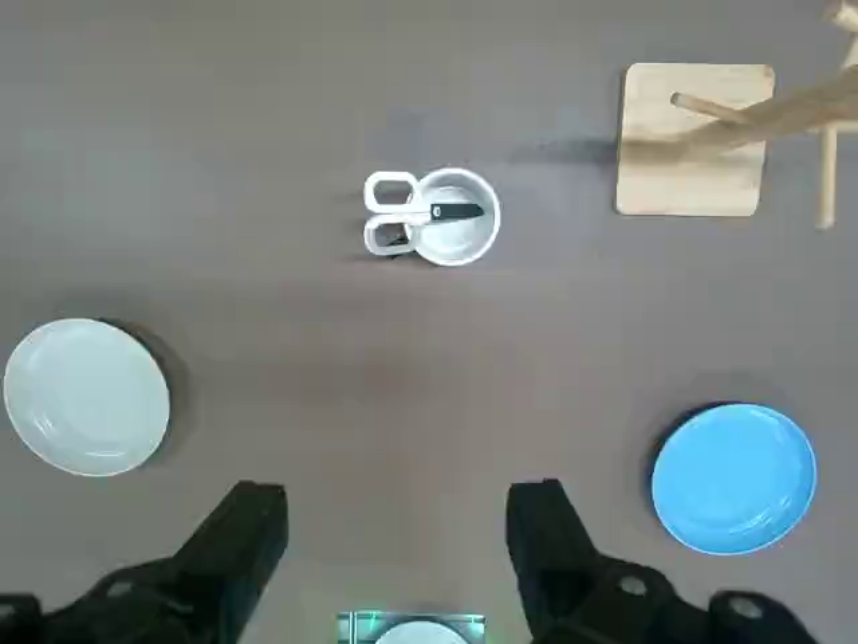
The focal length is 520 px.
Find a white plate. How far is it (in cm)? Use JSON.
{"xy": [86, 396], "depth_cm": 64.2}
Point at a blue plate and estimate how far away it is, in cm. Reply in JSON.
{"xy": [735, 479], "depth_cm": 64.1}
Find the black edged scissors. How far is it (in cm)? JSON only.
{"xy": [393, 213], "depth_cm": 49.1}
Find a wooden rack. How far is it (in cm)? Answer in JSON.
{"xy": [693, 133], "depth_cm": 56.1}
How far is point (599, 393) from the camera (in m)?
0.633
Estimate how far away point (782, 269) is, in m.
0.600
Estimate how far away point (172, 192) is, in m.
0.599
